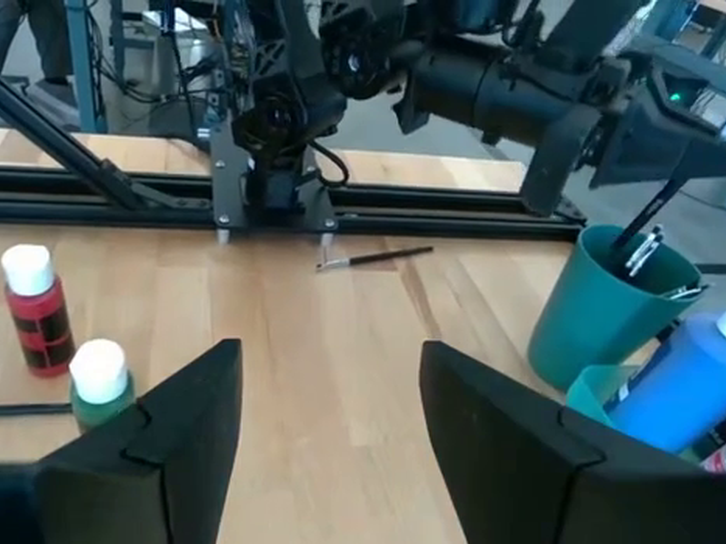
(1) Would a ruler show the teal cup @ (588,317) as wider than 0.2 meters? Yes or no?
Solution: No
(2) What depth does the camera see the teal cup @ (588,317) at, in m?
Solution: ~0.367 meters
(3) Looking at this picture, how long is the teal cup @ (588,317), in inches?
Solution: ~5.3 inches
